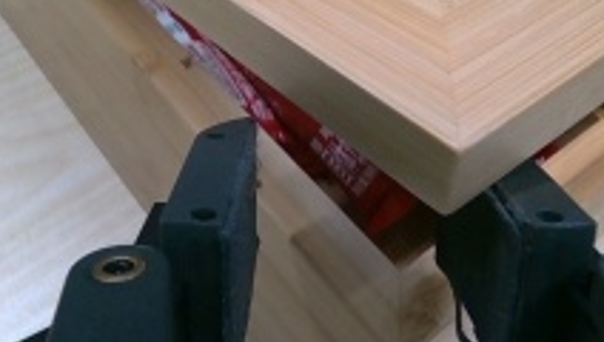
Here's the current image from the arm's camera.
Based on this photo, what's the distance between the spot at (200, 252) and the spot at (468, 52) (cm)? Format: JSON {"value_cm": 4.2}
Quick check: how far is the spot at (414, 106) from the spot at (314, 69) (cm)? Format: JSON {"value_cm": 1.5}
is the camera less than 4 centimetres away from the spot at (314, 69)
Format: JSON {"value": false}
